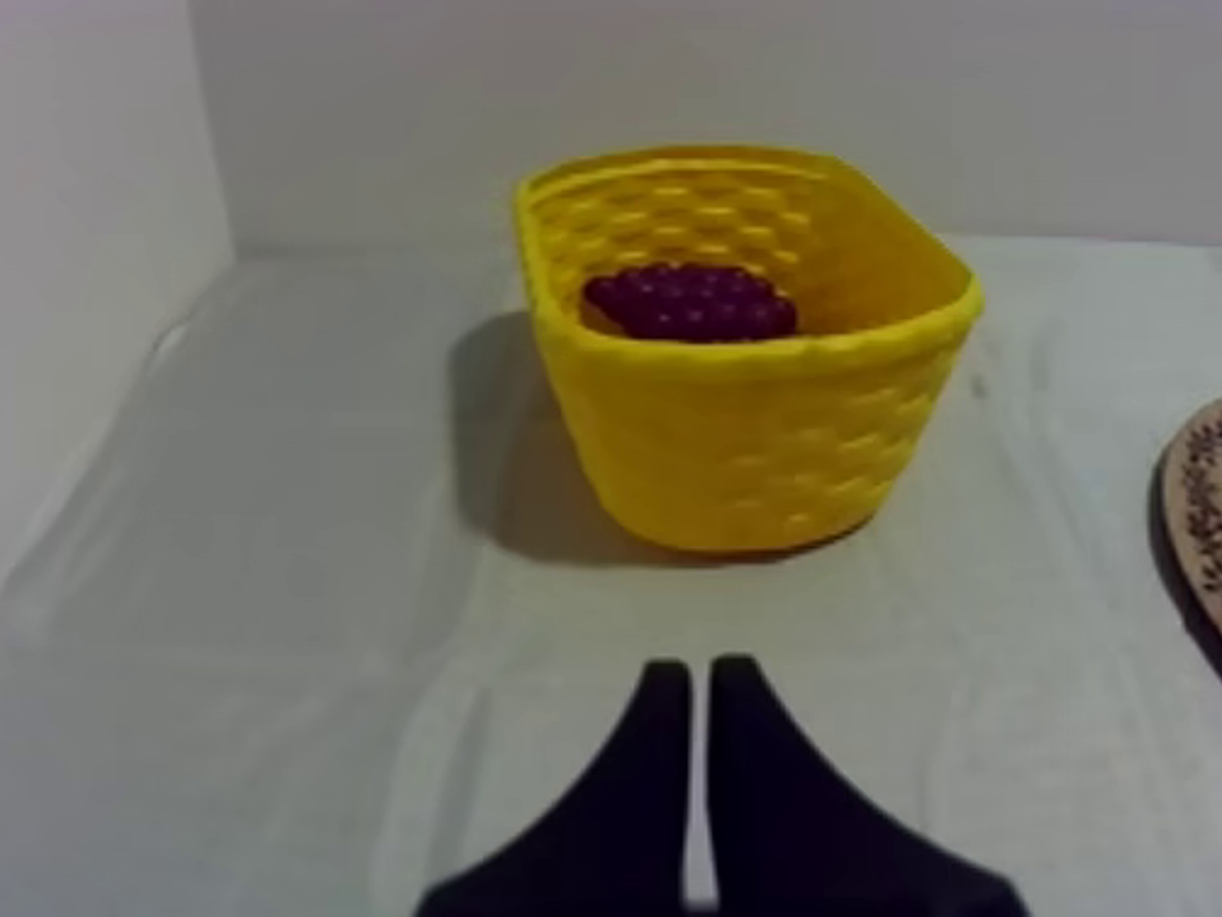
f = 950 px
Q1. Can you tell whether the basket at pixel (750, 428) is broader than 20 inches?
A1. no

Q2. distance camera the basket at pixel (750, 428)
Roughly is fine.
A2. Maybe 14 inches.

